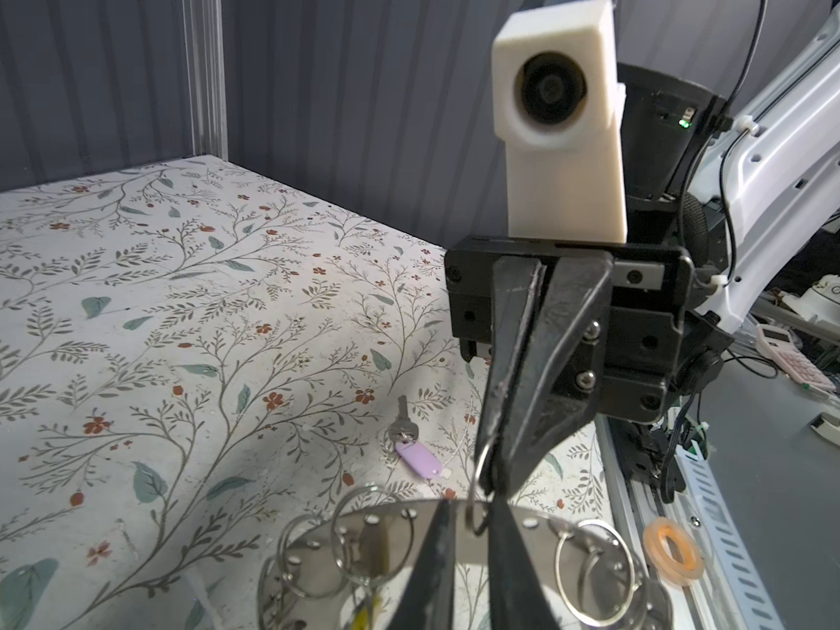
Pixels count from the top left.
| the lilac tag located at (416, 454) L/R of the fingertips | left |
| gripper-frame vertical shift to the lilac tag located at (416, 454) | down: 0.145 meters |
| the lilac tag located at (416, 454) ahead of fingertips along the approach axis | 0.157 meters |
